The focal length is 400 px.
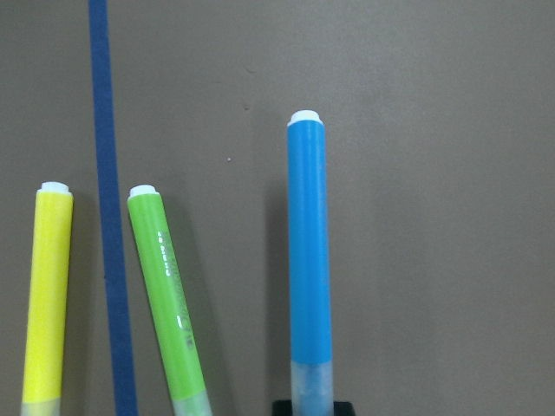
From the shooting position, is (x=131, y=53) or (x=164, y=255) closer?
(x=164, y=255)

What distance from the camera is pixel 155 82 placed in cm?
20.9

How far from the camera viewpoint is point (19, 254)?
192 millimetres

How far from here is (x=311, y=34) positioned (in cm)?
21.4

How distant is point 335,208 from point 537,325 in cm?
10.9

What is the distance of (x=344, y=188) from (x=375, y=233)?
0.087ft

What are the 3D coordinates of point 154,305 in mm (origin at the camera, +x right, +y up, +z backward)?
(-54, -44, -176)

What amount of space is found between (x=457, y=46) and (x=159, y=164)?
0.552 ft

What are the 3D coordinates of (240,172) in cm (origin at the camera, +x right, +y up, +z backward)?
(-1.8, 1.7, -20.0)

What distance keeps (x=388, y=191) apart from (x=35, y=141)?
0.589 ft

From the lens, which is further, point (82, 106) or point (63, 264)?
point (82, 106)

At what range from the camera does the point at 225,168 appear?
0.657 ft

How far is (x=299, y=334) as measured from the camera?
143 mm

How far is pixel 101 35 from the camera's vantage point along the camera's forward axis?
0.703ft

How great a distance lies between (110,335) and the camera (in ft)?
0.606

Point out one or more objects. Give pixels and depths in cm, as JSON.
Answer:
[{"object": "blue pen", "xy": [310, 261], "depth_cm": 14.4}, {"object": "green highlighter", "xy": [166, 295], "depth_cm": 17.5}]

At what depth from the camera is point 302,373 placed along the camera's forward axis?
0.141m
